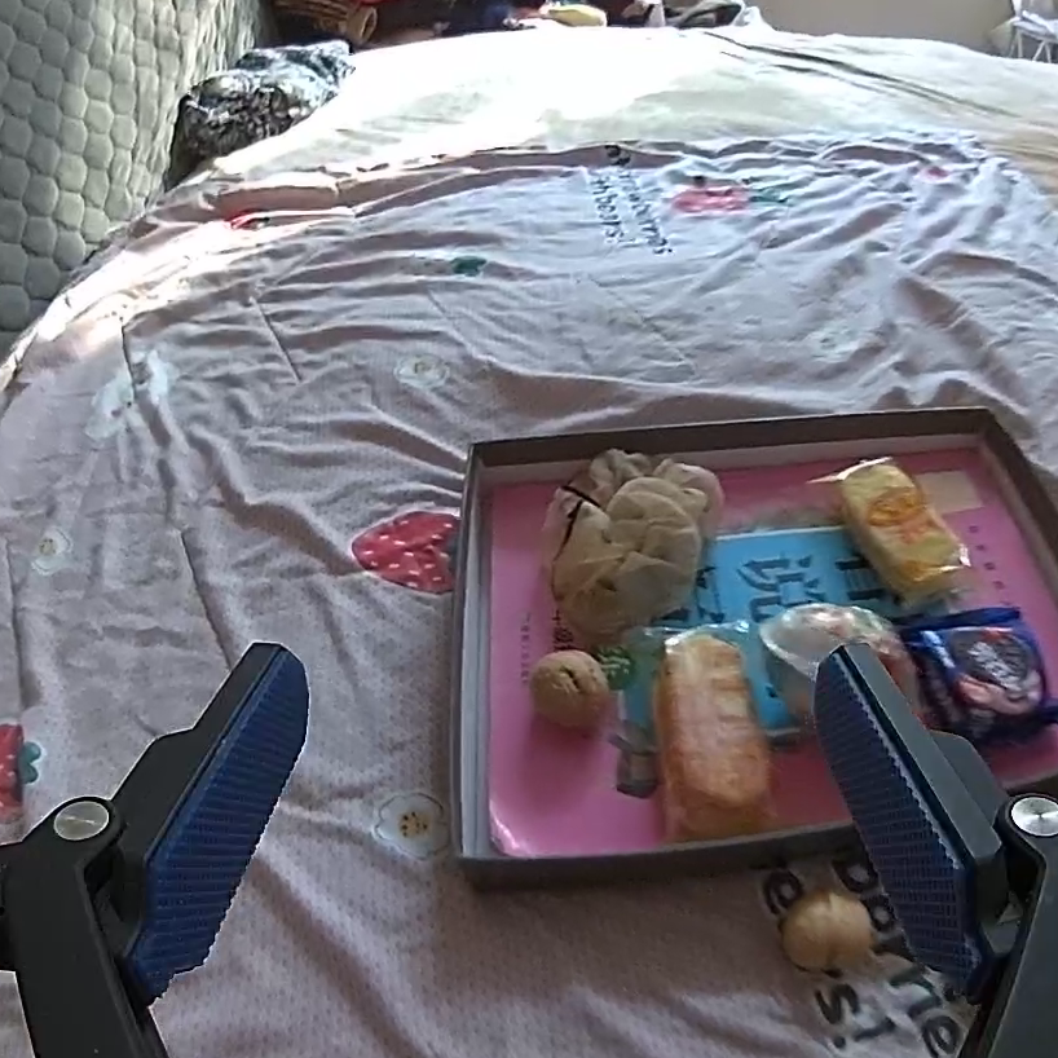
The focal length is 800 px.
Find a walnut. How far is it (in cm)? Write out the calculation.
Location: (569, 688)
Edges: (532, 699), (610, 684)
Size in the image = √((610 − 532)² + (699 − 684)²) = 79 px
Physical size ≈ 3.3 cm
Distance from the camera = focal length × physical size ÷ size in the image = 800 × 3.3 ÷ 79 = 33.4 cm
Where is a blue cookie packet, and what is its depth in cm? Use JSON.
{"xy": [987, 669], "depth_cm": 30.2}
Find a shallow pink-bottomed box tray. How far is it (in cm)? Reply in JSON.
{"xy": [1057, 542], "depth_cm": 36.0}
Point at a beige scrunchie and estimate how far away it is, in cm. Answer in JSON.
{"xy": [631, 527], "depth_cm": 36.8}
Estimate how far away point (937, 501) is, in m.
0.413
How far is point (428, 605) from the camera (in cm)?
38.7
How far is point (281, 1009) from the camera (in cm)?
22.4
